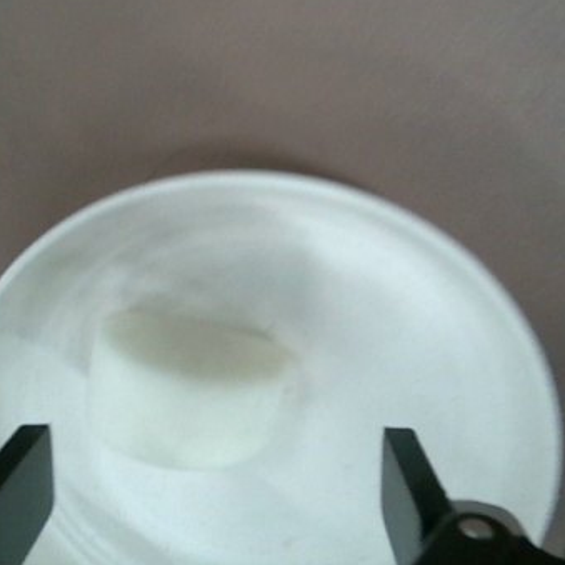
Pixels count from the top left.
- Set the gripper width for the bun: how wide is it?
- I'd put it at 6.5 centimetres.
